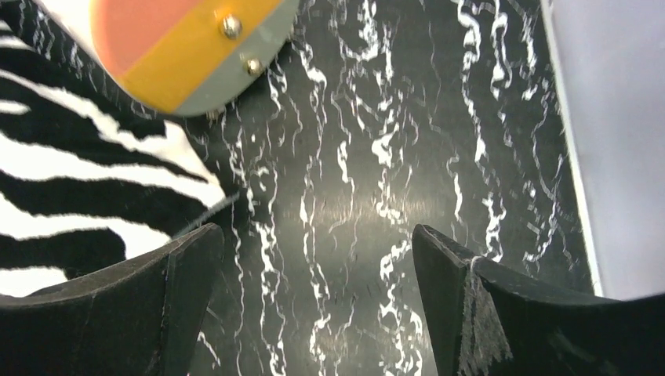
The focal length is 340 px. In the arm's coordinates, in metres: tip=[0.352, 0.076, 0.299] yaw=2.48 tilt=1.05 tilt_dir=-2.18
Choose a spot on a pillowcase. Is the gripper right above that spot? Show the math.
Pillowcase: pixel (86, 196)
Where the gripper would land: (346, 244)
Offset right in the image: about -0.198 m
Offset up in the image: about 0.036 m
Image right, in the arm's axes = (cos(yaw), sin(yaw)) = (cos(2.48), sin(2.48)) = (-0.789, 0.614)
Image up, in the arm's axes = (-sin(yaw), cos(yaw)) = (-0.614, -0.789)
Move = offset right * image right + offset up * image up = -0.198 * (-0.789, 0.614) + 0.036 * (-0.614, -0.789) = (0.134, -0.150) m
New position = tip + move = (0.352, 0.076) + (0.134, -0.150) = (0.486, -0.074) m
Length of the move = sqrt(0.134^2 + (-0.150)^2) = 0.201 m
Lined up (within 0.02 m)? 0.201 >= 0.02, so no
